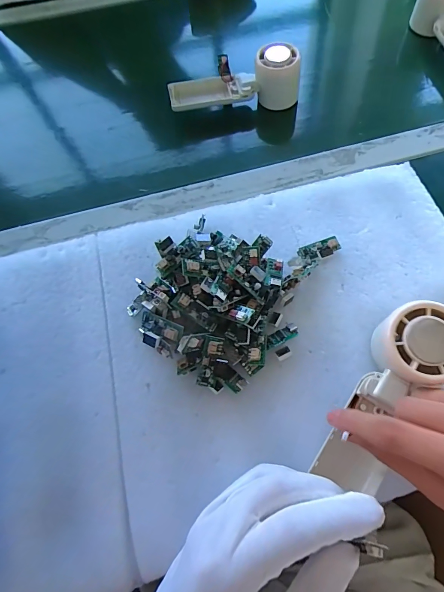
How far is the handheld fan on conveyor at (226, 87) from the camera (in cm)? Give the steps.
Opposite edges: (167, 86), (300, 86)
Real span ≈ 16.7 cm
Span in pixels = 300 − 167 = 133 px
Focal length ≈ 330 px
Distance from the camera = focal length × real span / span in pixels = 330 × 16.7 / 133 = 41.4 cm
